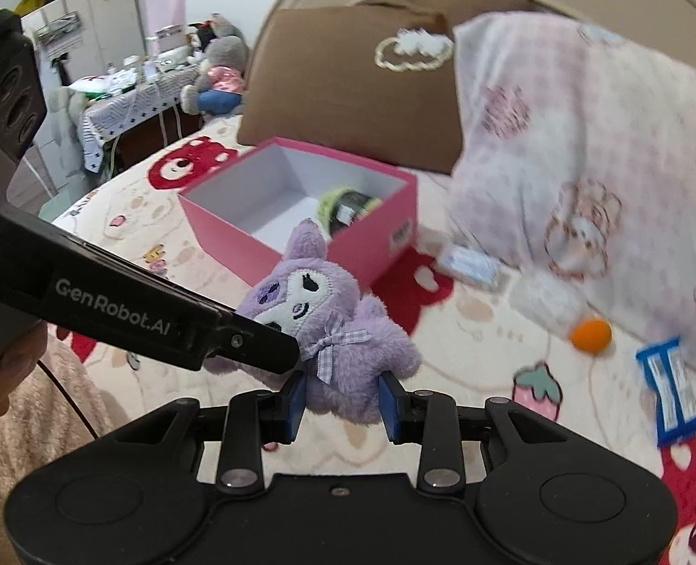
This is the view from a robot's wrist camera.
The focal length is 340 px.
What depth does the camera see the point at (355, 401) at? 5.3 in
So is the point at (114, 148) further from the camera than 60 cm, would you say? yes
